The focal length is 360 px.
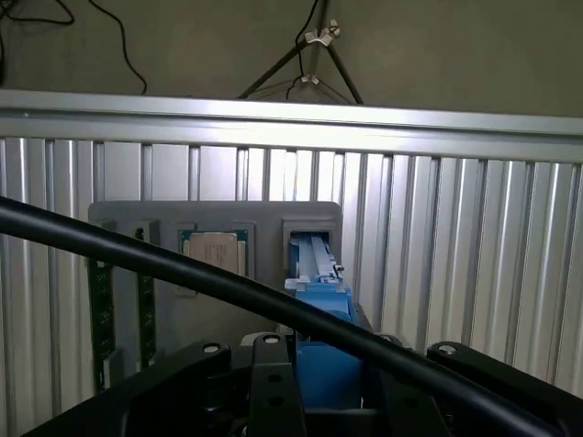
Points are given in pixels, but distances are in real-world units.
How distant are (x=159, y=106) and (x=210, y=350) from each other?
242 millimetres

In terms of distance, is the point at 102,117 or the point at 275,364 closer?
the point at 275,364

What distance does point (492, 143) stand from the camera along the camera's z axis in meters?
0.302

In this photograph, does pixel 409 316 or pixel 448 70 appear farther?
pixel 448 70

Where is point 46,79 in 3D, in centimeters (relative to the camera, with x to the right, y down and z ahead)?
(-75.4, -42.8, 110.2)

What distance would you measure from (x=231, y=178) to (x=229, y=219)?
0.116ft

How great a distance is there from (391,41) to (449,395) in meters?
1.250

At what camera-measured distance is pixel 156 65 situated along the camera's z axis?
1.108 meters

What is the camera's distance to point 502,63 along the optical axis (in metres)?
1.149

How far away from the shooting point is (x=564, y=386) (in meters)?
0.318

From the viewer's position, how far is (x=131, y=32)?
110.1 centimetres

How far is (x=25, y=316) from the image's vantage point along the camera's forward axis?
1.007ft

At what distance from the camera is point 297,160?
30.0 cm

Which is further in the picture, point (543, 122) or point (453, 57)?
point (453, 57)

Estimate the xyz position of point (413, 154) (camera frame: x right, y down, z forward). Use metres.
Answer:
(0.102, -0.053, 0.302)

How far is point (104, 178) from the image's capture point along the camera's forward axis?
0.298m

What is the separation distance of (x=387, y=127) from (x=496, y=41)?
1135 millimetres
